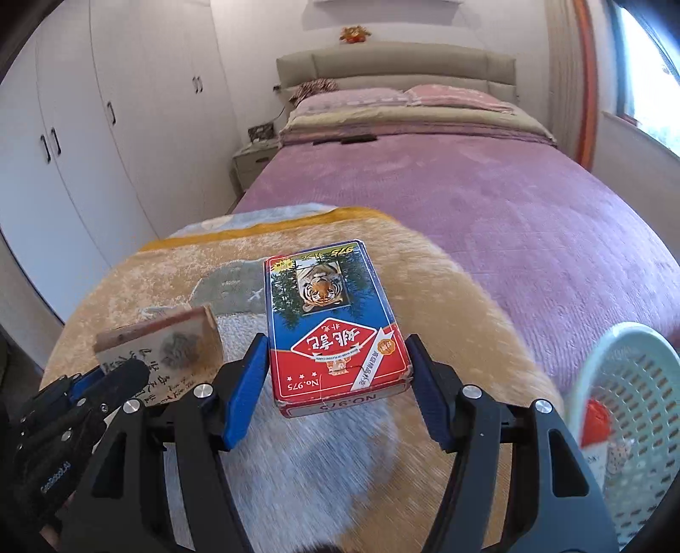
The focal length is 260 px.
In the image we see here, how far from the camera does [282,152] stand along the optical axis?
48.69 inches

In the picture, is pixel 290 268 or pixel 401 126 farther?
pixel 401 126

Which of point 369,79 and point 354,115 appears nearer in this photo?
point 354,115

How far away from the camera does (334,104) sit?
1.261 meters

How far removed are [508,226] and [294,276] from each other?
61.6 cm

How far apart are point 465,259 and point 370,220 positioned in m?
0.315

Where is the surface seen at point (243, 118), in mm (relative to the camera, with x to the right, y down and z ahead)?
(-819, -1347, 1847)

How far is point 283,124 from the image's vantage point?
1.888 m

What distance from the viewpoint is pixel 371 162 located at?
3.057ft

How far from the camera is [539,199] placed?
62.8 centimetres

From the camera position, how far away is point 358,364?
10.5 cm

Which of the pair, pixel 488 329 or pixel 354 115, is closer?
pixel 488 329

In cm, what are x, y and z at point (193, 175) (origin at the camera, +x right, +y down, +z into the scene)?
(-93.0, -64.4, 139.3)

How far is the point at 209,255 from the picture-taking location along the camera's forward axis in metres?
0.267

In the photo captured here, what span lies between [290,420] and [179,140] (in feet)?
5.521

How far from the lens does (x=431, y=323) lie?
168mm

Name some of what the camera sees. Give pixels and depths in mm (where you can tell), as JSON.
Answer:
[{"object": "pale green plastic basket", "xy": [629, 409]}, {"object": "playing-card box", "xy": [332, 323], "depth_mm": 118}, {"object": "red-and-white wrapper", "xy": [599, 430]}]

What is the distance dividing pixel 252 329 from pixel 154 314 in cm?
12.5
